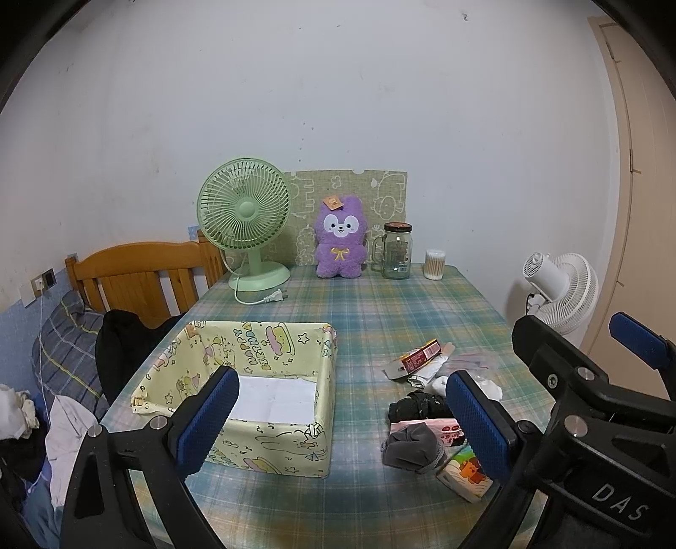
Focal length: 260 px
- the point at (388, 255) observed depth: 0.664 m
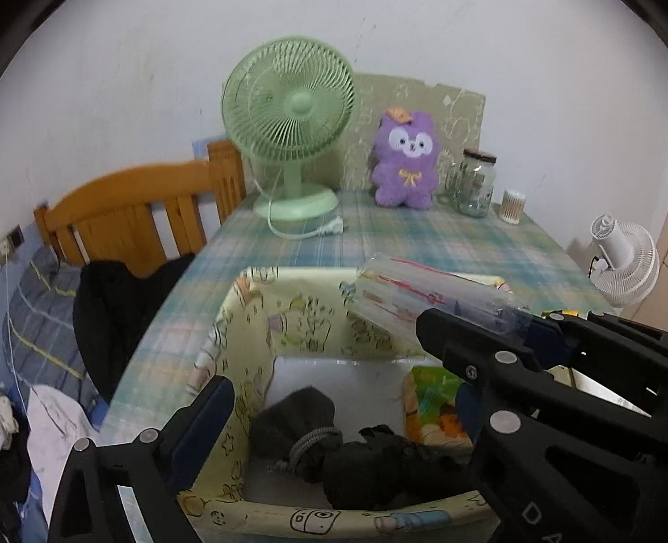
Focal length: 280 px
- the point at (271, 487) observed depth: 0.137 m
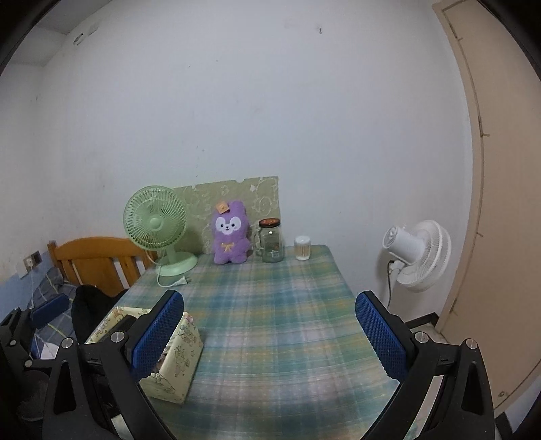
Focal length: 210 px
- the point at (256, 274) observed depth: 0.655 m
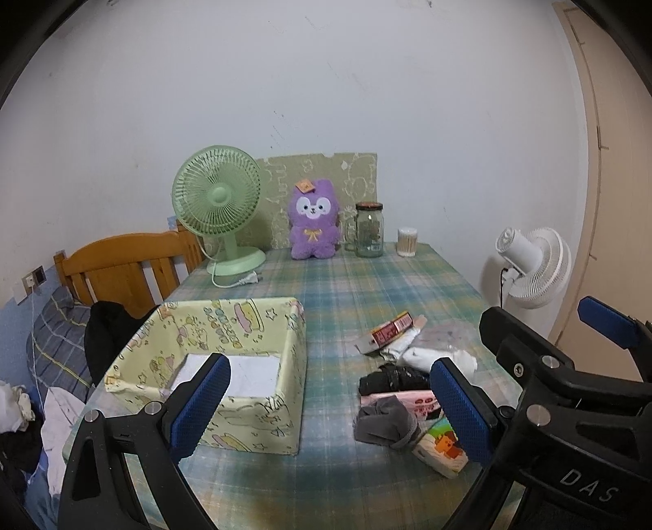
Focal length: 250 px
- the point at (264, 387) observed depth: 0.286 m
